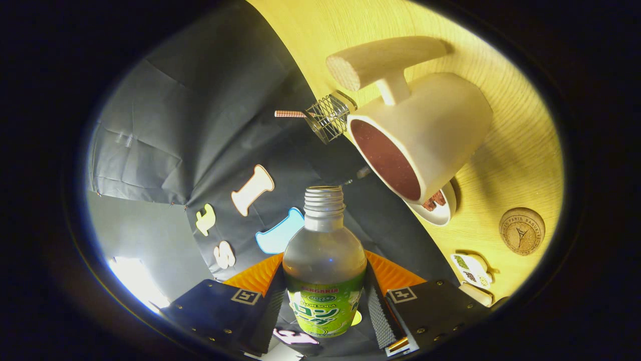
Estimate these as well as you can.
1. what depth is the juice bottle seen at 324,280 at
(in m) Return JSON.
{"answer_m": 0.088}
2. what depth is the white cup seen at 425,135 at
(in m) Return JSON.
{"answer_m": 0.055}
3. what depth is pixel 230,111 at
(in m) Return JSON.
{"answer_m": 0.643}
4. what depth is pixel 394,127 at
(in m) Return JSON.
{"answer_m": 0.058}
